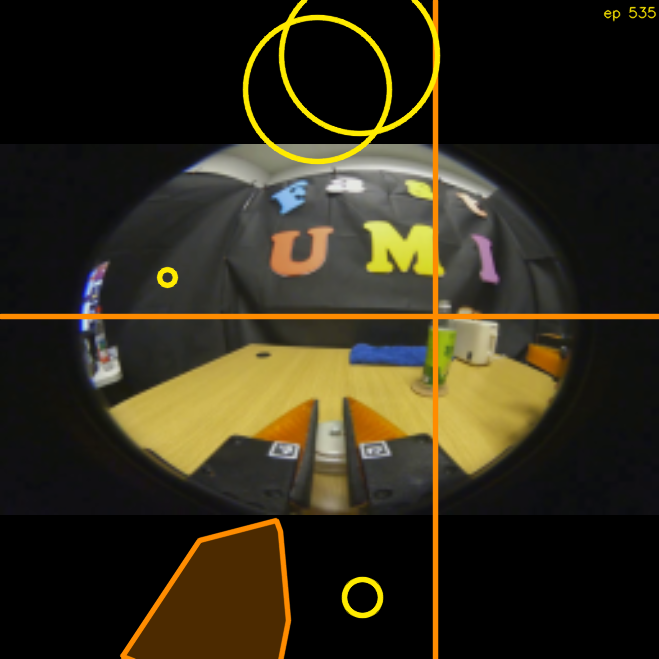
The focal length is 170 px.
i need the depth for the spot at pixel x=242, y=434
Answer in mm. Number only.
158

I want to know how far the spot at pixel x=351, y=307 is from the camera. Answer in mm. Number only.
615

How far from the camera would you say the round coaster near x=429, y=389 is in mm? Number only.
272

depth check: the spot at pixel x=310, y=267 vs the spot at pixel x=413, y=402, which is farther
spot at pixel x=310, y=267

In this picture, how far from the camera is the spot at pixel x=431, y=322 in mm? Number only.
278

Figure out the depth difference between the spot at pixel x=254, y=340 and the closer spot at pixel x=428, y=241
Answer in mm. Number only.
229

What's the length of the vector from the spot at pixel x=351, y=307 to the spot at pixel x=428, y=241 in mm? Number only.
496

